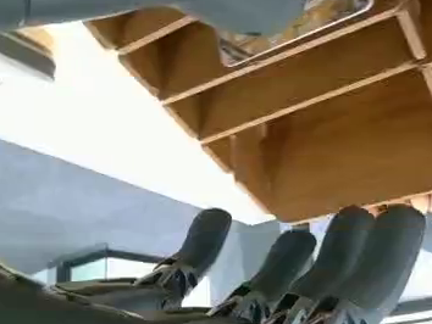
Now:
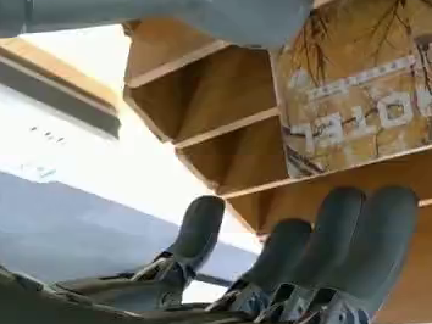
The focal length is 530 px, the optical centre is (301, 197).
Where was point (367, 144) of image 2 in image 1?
[287, 27]
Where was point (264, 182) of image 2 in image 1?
[202, 82]
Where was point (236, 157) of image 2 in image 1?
[174, 65]
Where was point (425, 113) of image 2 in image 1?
out of view
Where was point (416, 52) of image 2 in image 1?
out of view
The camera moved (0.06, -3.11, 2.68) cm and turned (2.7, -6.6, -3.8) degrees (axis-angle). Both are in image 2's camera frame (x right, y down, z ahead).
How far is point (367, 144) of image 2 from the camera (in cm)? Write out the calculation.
In image 1: (287, 27)
Lens distortion: small
Without the rotation = (287, 27) rotated by (-2.7, 6.6, 3.8) degrees = (358, 55)
Shift in y = 55 - 144 = -89 px
Pixels from centre = 55 - 197 = -142 px
Depth = (focal length * move down - pixels from centre * move ahead) / shift = (530 * (-3.11) - (-142) * 2.68) / (-89) = (-1648.3 - (-380.56)) / (-89) = -1267.74 / (-89) = 14.2 cm
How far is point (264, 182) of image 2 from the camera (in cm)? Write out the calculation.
In image 1: (202, 82)
Lens distortion: small
Without the rotation = (202, 82) rotated by (-2.7, 6.6, 3.8) degrees = (271, 105)
Shift in y = 105 - 182 = -77 px
Pixels from centre = 105 - 197 = -92 px
Depth = (focal length * move down - pixels from centre * move ahead) / shift = (530 * (-3.11) - (-92) * 2.68) / (-77) = (-1648.3 - (-246.56)) / (-77) = -1401.74 / (-77) = 18.2 cm
